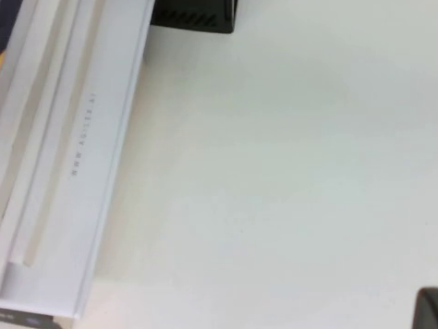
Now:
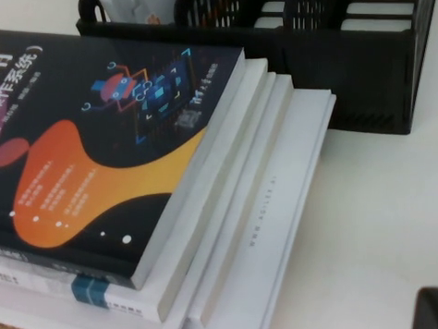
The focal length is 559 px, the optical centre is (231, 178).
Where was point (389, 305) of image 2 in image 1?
[213, 214]
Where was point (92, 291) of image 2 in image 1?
out of view
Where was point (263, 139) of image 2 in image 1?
[77, 52]
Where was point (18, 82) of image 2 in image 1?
out of view
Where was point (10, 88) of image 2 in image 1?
out of view
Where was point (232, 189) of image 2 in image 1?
[45, 117]
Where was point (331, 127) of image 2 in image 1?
[153, 25]
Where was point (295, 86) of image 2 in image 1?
out of view
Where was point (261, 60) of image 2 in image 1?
out of view
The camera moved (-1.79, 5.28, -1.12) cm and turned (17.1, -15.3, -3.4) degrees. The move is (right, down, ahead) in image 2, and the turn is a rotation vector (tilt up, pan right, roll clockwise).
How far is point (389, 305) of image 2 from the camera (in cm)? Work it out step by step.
Same point in image 1: (213, 214)
Lens distortion: small
Corrected for the turn = (213, 214) rotated by (-17.1, 15.3, 3.4) degrees = (362, 398)
Disparity in y = 398 - 305 = 93 px
Pixels from centre = 398 - 178 = 220 px
Depth = (focal length * move down - pixels from centre * move ahead) / disparity = (559 * 5.28 - 220 * (-1.12)) / 93 = (2951.52 - (-246.4)) / 93 = 3197.92 / 93 = 34.4 cm
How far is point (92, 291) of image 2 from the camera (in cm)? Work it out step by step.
Same point in image 1: out of view, so can't triangulate
Depth: about 29.2 cm
